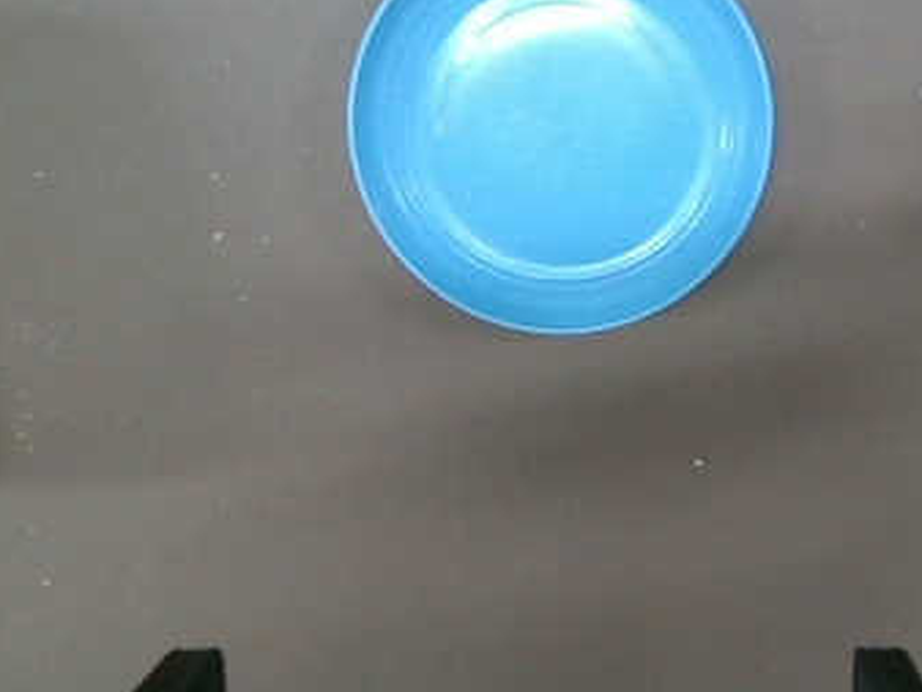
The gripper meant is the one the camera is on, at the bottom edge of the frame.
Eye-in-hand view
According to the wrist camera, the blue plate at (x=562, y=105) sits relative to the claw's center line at one hundred ten millimetres up.
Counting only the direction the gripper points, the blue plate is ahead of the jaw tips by three hundred sixty millimetres.
